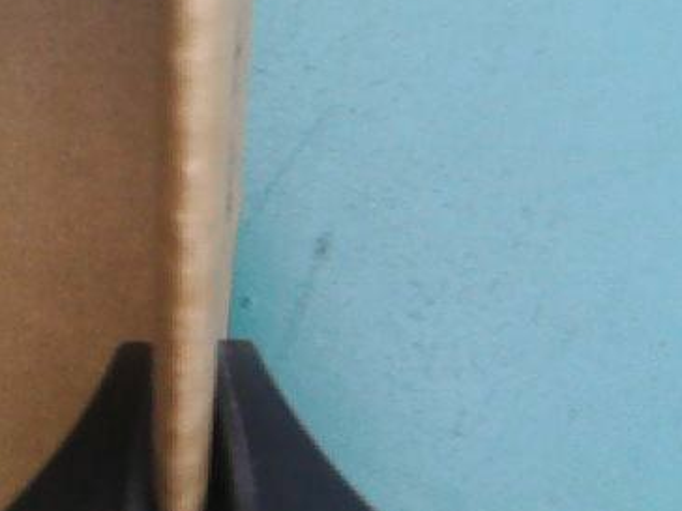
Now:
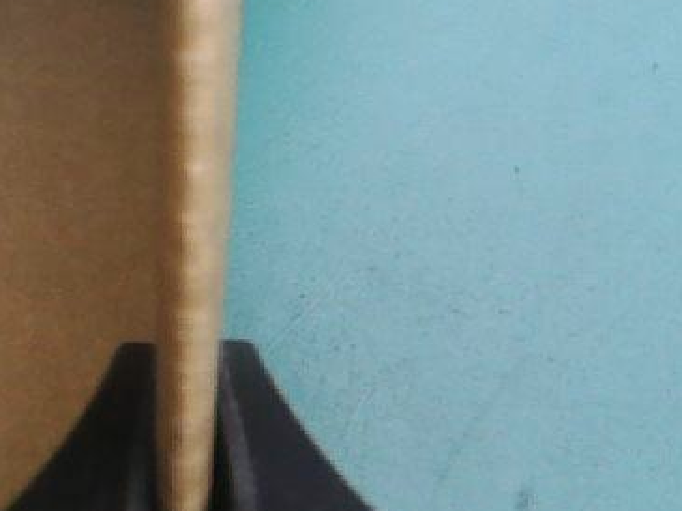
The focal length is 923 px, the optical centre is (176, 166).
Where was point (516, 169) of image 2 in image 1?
out of view
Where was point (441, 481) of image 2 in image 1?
[245, 239]
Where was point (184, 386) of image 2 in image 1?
moved
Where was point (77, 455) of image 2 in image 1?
on the gripper
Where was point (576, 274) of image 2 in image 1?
[379, 24]
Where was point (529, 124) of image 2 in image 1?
out of view
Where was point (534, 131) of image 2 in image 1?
out of view
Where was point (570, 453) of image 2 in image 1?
[369, 199]
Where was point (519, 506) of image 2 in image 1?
[319, 253]
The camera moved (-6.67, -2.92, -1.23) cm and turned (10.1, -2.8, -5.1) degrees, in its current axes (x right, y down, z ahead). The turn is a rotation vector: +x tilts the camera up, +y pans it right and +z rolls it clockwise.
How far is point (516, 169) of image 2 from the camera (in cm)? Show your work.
Same point in image 1: out of view, so can't triangulate
Depth by eye: about 43.4 cm
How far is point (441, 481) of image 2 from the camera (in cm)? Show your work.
Same point in image 1: (245, 239)
Lens distortion: small
With the camera's turn undone = (245, 239) rotated by (-10.1, 2.8, 5.1) degrees = (279, 416)
Disparity in x = 279 - 441 = -162 px
Pixels from centre = 279 - 176 = 103 px
Depth = (focal length * move right - pixels from centre * move ahead) / disparity = (923 * (-6.67) - 103 * (-1.23)) / (-162) = (-6156.41 - (-126.69)) / (-162) = -6029.72 / (-162) = 37.2 cm
